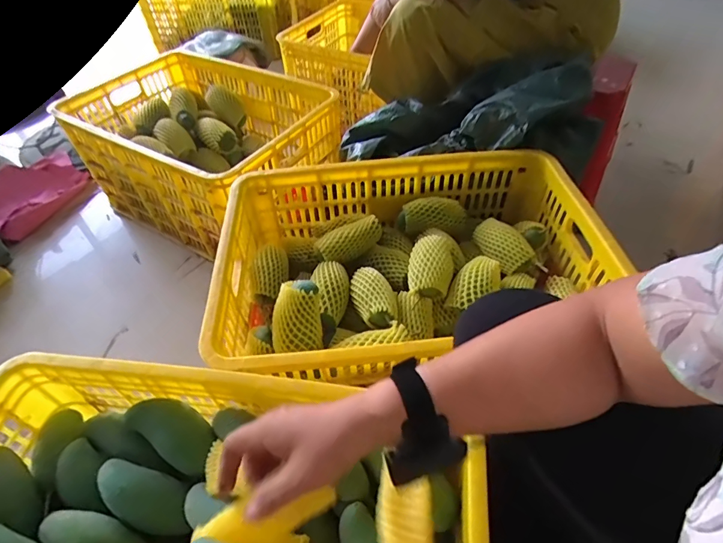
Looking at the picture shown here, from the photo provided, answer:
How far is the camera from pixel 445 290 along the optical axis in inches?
27.35

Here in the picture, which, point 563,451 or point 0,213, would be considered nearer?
point 563,451

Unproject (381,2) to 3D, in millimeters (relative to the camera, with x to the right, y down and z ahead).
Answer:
(55, -735, 1150)

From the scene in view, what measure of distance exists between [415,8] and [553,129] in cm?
40.3

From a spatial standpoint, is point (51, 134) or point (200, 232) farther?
point (51, 134)

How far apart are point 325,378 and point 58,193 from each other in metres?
1.21

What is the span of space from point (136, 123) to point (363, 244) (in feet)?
2.76

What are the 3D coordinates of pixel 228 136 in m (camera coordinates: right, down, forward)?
(-0.375, -0.380, 1.184)

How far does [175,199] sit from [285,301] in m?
0.54

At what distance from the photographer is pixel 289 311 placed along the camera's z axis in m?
0.63

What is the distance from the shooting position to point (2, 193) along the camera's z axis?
1.29 metres

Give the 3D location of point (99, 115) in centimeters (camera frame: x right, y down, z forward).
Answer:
(-72.7, -43.2, 116.6)

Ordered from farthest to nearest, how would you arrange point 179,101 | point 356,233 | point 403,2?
point 179,101 → point 403,2 → point 356,233

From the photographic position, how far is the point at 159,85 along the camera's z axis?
129.3 cm

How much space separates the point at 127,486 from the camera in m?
0.49

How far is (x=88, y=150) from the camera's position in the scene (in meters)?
1.09

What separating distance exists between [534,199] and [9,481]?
0.95 m

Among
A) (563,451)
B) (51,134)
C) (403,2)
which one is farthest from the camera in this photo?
(51,134)

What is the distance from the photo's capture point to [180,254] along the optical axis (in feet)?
3.71

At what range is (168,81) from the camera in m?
1.32

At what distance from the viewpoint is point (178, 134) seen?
117.8 centimetres

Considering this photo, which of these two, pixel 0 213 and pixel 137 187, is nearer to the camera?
pixel 137 187

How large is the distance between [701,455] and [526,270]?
46.9cm
